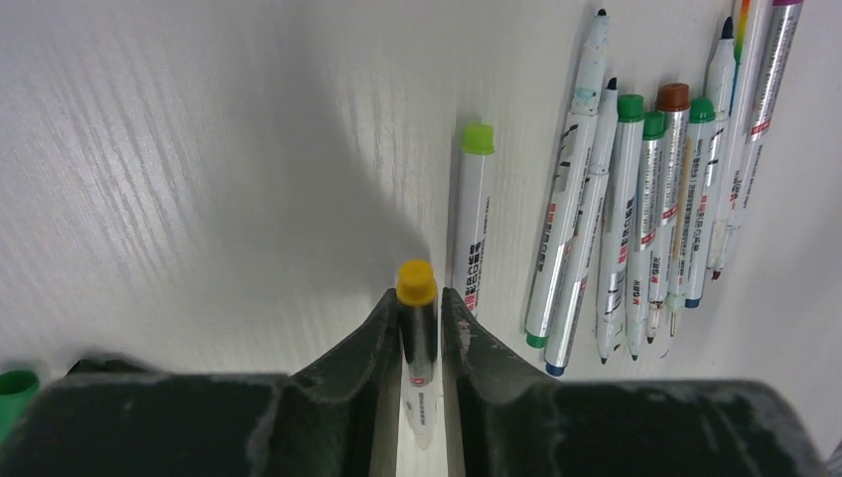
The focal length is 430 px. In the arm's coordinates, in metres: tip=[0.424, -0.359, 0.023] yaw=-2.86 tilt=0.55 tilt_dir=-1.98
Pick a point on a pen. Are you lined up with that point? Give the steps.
Pen: at (577, 138)
Where the gripper would land: (414, 281)
Error right in the picture ≈ 0.057 m
Error up in the picture ≈ 0.049 m
Picture right, in the arm's axes = (cos(yaw), sin(yaw)) = (cos(-2.86), sin(-2.86)) = (-0.961, -0.278)
Picture up, in the arm's axes = (-sin(yaw), cos(yaw)) = (0.278, -0.961)
Move = error right × picture right + error up × picture up = 0.057 × (-0.961, -0.278) + 0.049 × (0.278, -0.961) = (-0.041, -0.063) m
Goal = tip + move = (0.424, -0.359) + (-0.041, -0.063) = (0.383, -0.422) m
Distance to move = √((-0.041)² + (-0.063)²) = 0.075 m
Lined up (within 0.02 m)? 0.075 ≥ 0.02, so no
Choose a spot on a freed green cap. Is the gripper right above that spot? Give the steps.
Freed green cap: at (478, 139)
Where the gripper would land: (414, 281)
Error right in the picture ≈ 0.019 m
Error up in the picture ≈ 0.052 m
Picture right, in the arm's axes = (cos(yaw), sin(yaw)) = (cos(-2.86), sin(-2.86)) = (-0.961, -0.278)
Picture up, in the arm's axes = (-sin(yaw), cos(yaw)) = (0.278, -0.961)
Move = error right × picture right + error up × picture up = 0.019 × (-0.961, -0.278) + 0.052 × (0.278, -0.961) = (-0.004, -0.055) m
Goal = tip + move = (0.424, -0.359) + (-0.004, -0.055) = (0.420, -0.414) m
Distance to move = √((-0.004)² + (-0.055)²) = 0.055 m
Lined up (within 0.02 m)? 0.055 ≥ 0.02, so no
